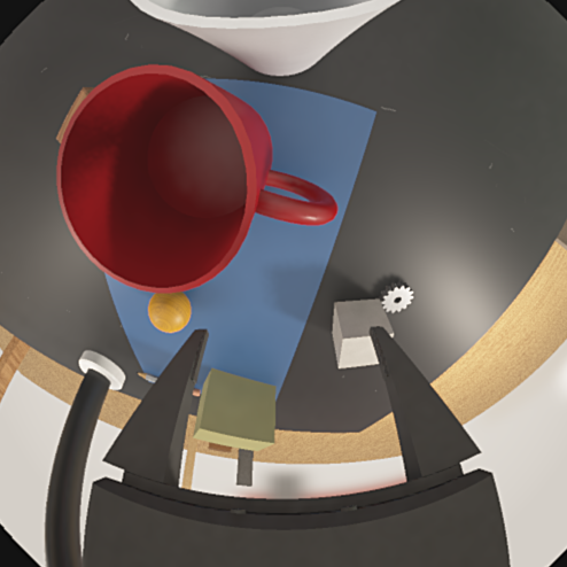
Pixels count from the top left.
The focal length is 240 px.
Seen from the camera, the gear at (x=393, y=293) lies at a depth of 0.20 m.
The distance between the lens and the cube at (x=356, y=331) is 0.18 m.
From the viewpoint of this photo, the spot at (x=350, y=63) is 0.10 m away.
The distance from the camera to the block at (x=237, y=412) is 0.25 m.
